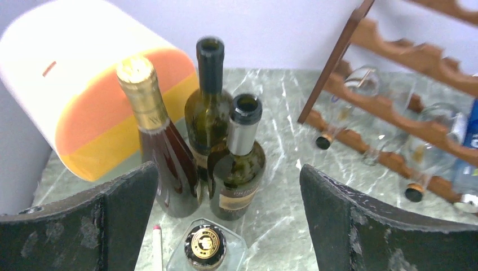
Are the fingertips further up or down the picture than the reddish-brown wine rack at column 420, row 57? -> Down.
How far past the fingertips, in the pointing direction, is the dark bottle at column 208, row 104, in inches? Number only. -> 5.7
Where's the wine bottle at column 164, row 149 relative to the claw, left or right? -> left
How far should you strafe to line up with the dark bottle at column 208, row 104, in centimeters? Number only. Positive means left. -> 3.3
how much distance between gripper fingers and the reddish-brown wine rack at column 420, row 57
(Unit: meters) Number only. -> 0.352
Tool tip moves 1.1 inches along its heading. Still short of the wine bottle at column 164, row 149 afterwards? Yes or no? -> Yes.
